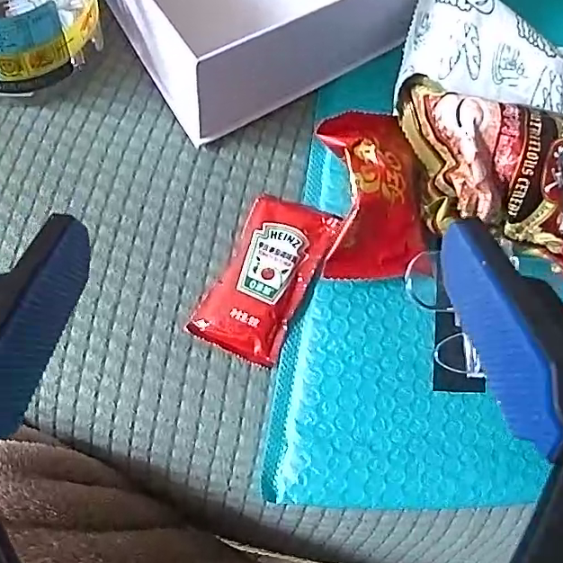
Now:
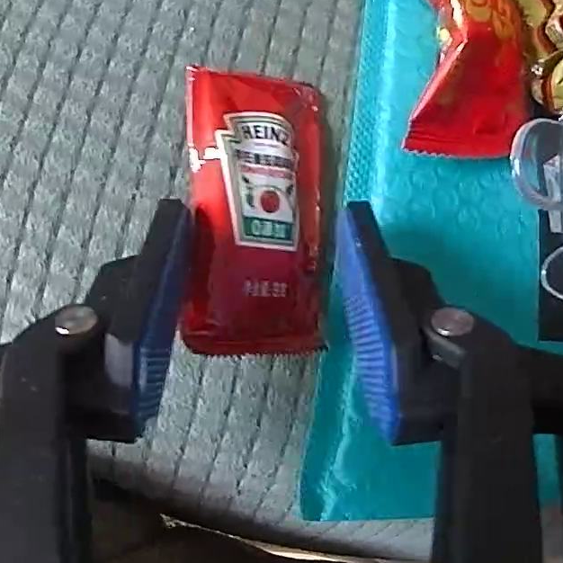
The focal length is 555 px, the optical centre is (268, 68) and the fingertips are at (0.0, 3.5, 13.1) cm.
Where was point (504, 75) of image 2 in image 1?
[396, 223]
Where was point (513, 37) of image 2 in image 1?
[401, 196]
